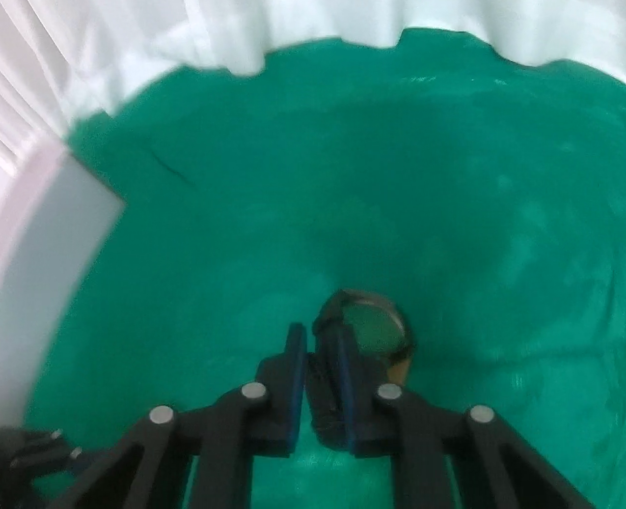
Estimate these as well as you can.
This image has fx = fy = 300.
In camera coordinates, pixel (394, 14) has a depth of 250 millimetres.
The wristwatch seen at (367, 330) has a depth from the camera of 134 millimetres.
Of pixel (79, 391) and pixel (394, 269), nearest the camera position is pixel (394, 269).
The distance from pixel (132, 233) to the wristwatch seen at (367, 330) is 271 millimetres.
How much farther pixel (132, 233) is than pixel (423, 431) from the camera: 222 millimetres.
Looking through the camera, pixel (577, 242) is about 147 millimetres away.
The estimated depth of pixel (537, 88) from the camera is 208 millimetres.
